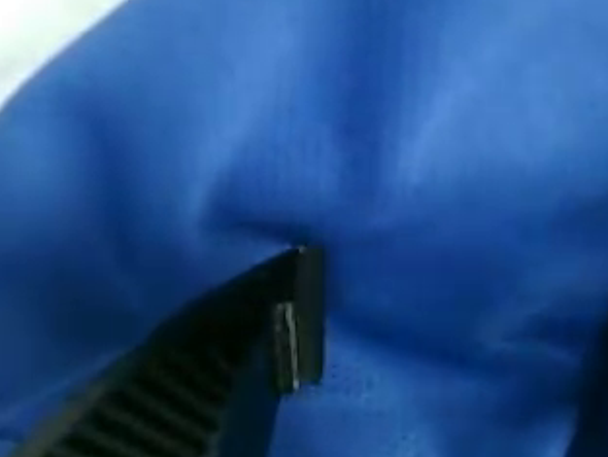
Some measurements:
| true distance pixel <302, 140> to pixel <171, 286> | 1 inch. |
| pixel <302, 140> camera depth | 4 inches. |
